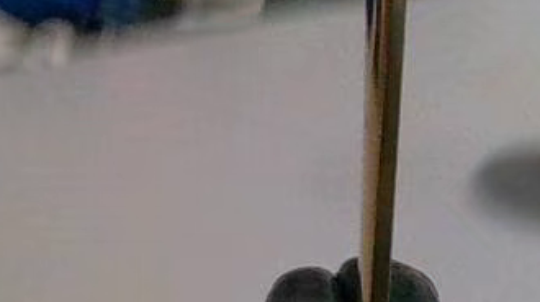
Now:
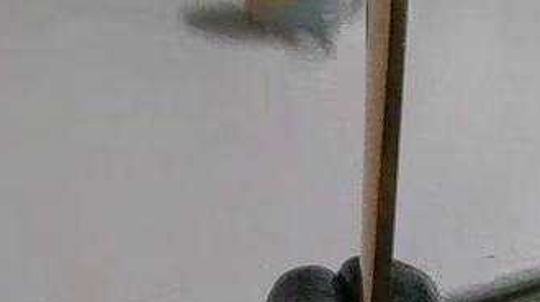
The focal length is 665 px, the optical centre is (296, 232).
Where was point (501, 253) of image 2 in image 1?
out of view
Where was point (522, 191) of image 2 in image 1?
out of view
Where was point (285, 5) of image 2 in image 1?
out of view
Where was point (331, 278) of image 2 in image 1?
on the gripper
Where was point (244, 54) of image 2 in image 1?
out of view
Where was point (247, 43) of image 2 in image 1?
out of view
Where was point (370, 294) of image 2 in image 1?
on the gripper
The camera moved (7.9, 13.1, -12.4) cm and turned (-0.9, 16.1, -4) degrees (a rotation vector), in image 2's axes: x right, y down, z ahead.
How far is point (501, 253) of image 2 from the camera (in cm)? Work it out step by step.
Match in image 1: out of view, so can't triangulate
Estimated depth ~ 26.3 cm
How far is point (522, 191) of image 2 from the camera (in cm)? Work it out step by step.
Match in image 1: out of view, so can't triangulate
Estimated depth ~ 30.9 cm
